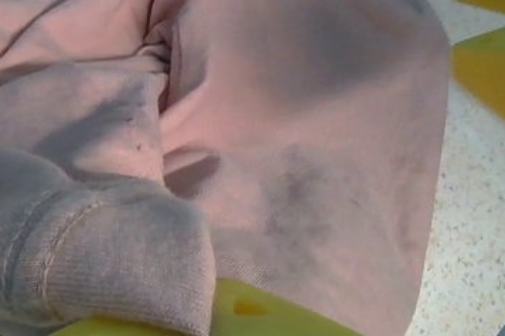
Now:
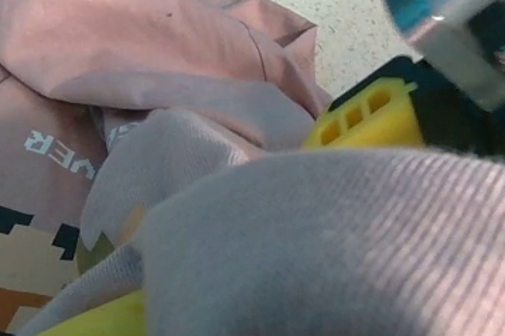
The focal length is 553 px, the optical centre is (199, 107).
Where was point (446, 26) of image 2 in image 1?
moved
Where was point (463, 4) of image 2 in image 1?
out of view
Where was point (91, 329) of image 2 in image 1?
on the gripper
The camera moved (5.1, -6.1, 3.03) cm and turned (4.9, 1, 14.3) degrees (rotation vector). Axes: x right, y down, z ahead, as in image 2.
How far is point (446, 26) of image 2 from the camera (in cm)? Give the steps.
Match in image 1: it moved, so can't triangulate
Estimated depth ≈ 11.9 cm
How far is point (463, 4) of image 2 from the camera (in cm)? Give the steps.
Match in image 1: out of view, so can't triangulate
Estimated depth ≈ 11.7 cm
